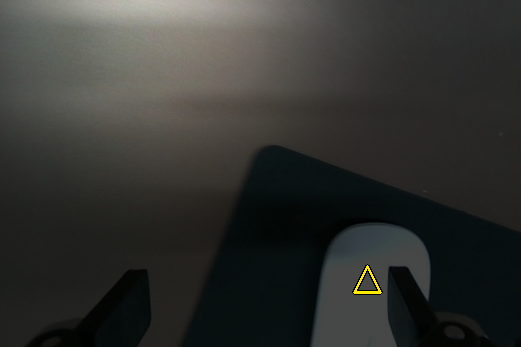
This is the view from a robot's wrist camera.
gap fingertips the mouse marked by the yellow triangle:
0.07 m.
